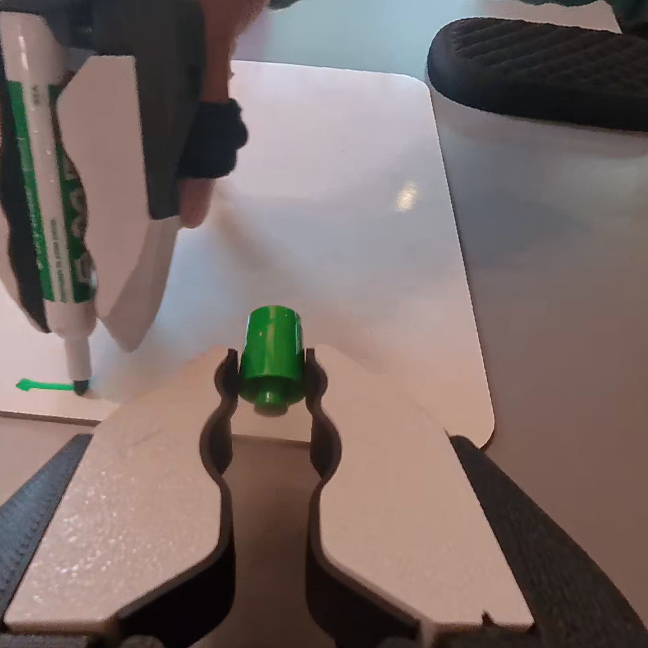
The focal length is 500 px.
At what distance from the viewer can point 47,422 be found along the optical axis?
176 mm

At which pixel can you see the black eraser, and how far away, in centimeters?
[559, 74], 38.5 centimeters

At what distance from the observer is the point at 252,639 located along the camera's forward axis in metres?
0.137

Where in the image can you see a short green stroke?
(45, 385)

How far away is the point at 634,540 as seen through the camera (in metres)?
0.176

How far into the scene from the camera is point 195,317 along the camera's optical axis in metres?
0.220

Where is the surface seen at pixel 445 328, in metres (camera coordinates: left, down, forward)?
(-0.053, 0.004, 0.234)

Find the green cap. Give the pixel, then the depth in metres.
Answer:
(272, 357), 0.125 metres

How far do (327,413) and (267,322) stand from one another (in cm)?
4.1

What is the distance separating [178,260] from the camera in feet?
0.801

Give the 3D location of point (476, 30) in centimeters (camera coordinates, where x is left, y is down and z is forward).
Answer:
(-11.3, -22.0, 43.0)

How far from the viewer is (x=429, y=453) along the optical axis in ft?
0.298

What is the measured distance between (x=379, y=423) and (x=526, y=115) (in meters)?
0.352

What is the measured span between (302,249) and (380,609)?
212mm

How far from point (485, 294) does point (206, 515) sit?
0.689 ft

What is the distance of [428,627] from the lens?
6.0cm

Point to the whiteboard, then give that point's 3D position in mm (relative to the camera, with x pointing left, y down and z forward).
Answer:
(354, 203), at (-15, -64, 292)

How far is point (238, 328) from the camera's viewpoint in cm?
21.8
